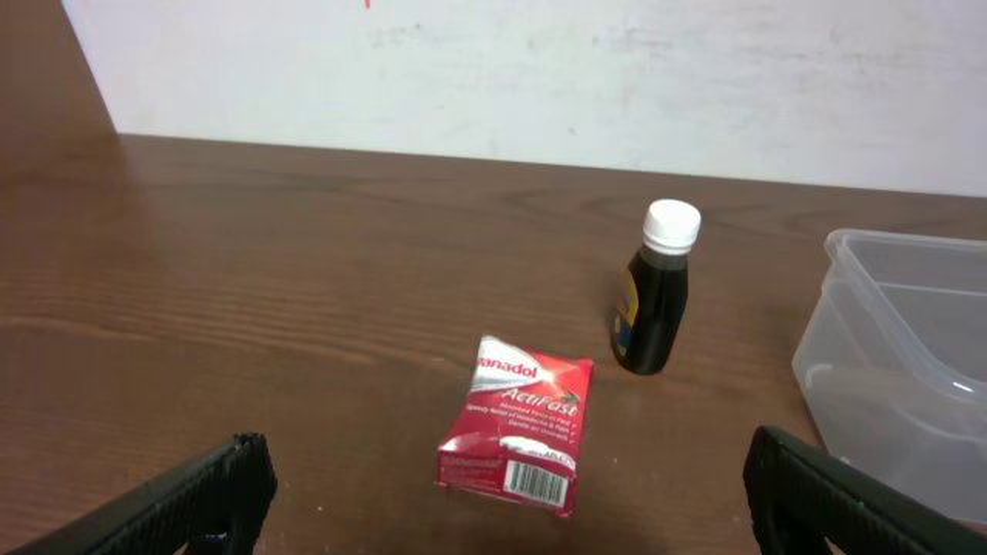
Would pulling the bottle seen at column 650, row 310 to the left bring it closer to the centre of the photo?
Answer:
yes
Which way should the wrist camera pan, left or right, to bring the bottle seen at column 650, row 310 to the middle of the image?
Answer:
right
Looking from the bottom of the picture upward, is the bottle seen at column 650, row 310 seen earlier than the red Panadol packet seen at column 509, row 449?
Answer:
no
